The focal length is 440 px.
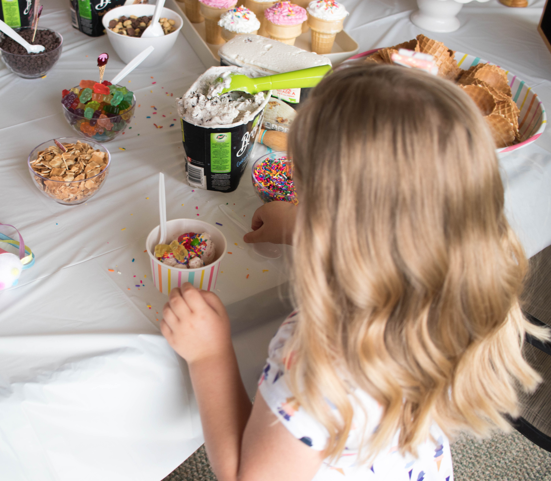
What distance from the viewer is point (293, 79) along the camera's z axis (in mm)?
932

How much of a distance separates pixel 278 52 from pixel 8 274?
2.38ft

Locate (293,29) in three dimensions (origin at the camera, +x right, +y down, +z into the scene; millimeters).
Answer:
(53, -617, 1301)

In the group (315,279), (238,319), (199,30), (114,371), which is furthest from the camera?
(199,30)

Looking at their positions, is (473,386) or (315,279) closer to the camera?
(315,279)

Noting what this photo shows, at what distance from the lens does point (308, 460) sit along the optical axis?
0.57m

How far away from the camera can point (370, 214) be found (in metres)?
0.49

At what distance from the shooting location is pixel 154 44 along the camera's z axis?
1.14 meters

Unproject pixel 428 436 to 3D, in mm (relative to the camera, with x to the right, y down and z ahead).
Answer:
(242, 310, 703)

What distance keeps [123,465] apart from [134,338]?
0.19 metres

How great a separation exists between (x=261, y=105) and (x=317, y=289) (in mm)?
478

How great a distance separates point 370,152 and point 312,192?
0.08 meters

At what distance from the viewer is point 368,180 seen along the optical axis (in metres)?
0.48

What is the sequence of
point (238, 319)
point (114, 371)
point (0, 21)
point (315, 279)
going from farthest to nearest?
point (0, 21)
point (238, 319)
point (114, 371)
point (315, 279)

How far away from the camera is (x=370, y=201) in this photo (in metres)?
0.48

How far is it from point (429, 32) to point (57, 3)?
1.26 meters

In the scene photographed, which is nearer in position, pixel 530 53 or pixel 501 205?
pixel 501 205

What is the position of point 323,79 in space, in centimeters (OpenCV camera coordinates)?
(6, -20, 55)

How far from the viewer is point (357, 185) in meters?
0.48

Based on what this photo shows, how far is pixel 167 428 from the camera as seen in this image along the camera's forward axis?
2.22 ft

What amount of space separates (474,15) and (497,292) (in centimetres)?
157

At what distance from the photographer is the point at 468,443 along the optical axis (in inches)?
56.8

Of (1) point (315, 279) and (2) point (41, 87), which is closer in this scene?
(1) point (315, 279)
